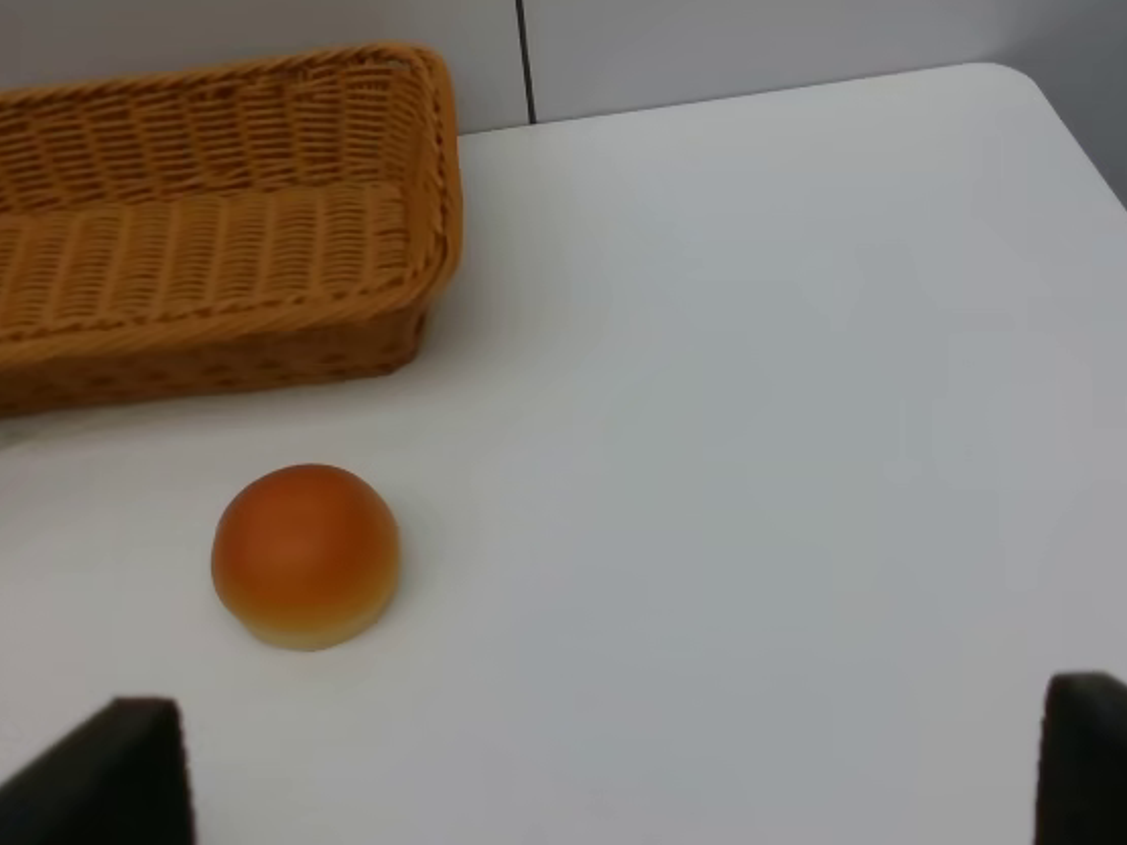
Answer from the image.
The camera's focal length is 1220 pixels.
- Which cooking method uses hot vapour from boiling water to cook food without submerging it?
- Steaming
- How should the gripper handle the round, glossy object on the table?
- Close the jaws gently around its sides so it isn't squashed, then lift it straight up.
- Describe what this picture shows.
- A brown woven basket and a round, golden-brown bun-like object sit on a white table, with dark gripper fingers at the bottom edges.
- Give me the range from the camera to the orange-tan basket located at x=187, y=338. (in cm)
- The distance from the camera to the orange-tan basket located at x=187, y=338 is 47.7 cm.
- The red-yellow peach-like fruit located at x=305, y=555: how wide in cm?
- The real width of the red-yellow peach-like fruit located at x=305, y=555 is roughly 6.6 cm.
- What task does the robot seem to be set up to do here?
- It looks like a pick-and-place task, probably putting the round bun-like item into the basket.
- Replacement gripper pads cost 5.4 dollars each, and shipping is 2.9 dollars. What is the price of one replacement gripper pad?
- 5.4 dollars
